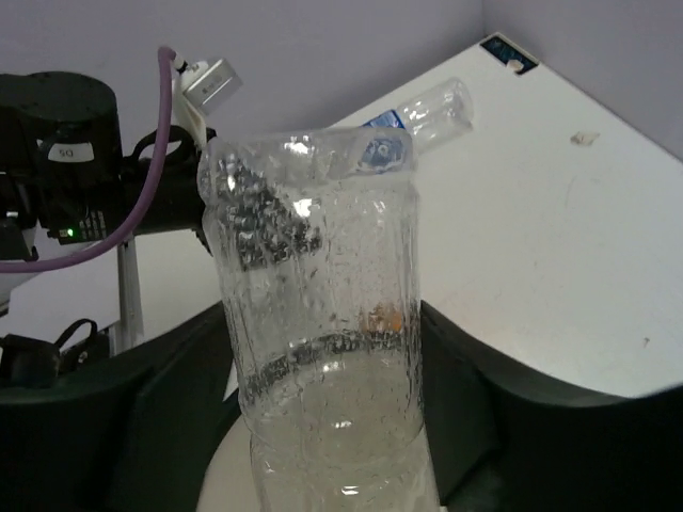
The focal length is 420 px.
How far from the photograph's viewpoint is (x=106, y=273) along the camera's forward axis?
681 mm

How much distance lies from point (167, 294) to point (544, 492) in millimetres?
633

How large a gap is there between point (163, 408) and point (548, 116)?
0.610 m

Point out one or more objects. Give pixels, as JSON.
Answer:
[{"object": "clear bottle", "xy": [321, 277]}]

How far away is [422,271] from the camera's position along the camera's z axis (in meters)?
0.505

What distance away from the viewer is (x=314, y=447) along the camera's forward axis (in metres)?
0.151

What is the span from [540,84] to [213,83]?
488 millimetres

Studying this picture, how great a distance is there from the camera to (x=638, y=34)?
17.25 inches

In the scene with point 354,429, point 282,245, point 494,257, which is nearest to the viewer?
point 282,245

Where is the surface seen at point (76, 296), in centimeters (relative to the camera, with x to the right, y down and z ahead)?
(-43.5, 5.5, 67.8)

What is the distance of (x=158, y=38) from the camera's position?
21.23 inches

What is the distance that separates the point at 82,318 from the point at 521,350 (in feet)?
2.065

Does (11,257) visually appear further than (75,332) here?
No

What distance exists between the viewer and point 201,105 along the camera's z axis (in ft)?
1.005

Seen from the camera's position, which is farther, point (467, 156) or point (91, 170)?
point (467, 156)

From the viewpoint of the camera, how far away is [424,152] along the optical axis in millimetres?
598

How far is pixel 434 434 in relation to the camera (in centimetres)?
11.4

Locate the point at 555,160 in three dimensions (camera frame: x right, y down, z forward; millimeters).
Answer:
(268, -128, 520)
